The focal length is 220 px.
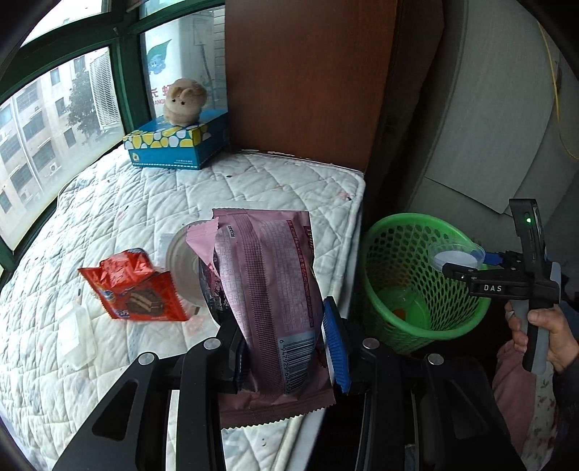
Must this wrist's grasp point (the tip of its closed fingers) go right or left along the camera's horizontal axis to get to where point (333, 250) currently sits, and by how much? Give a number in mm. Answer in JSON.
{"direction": "right", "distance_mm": 58}

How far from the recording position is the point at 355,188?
362 mm

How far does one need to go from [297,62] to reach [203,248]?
37.4cm

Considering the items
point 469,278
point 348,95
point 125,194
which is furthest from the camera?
point 125,194

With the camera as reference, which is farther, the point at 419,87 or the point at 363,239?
the point at 419,87

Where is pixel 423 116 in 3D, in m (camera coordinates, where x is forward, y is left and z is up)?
(0.525, -0.431, 0.417)

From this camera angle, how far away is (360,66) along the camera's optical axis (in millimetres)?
262

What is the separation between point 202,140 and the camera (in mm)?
368

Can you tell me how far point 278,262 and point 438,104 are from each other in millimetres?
687

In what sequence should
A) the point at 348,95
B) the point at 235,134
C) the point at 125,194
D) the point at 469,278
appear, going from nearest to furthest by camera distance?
1. the point at 469,278
2. the point at 348,95
3. the point at 125,194
4. the point at 235,134

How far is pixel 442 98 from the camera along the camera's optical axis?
40.4 centimetres

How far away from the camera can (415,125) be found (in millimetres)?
585

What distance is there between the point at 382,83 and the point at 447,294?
1.500 ft

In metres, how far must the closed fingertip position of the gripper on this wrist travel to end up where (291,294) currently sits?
0.038

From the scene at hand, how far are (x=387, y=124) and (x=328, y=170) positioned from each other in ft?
1.223

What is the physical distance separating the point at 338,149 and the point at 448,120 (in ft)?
1.231

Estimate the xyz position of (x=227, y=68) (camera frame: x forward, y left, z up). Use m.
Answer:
(0.318, 0.119, 0.346)

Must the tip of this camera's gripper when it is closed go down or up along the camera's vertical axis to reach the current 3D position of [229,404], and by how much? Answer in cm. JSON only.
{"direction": "down", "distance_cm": 3.4}

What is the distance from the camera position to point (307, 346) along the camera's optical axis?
9.5 centimetres

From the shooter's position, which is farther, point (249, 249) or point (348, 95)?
point (348, 95)

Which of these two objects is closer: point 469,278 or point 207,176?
point 469,278

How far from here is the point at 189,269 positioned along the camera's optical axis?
224 millimetres

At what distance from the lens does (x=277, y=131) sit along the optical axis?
40.7cm

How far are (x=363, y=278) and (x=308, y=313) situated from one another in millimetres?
256

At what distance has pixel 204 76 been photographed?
2.406ft

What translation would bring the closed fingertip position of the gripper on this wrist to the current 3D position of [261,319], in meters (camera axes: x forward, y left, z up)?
(-0.042, 0.011, 0.005)

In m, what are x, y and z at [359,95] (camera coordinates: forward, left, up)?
(0.304, -0.122, 0.259)
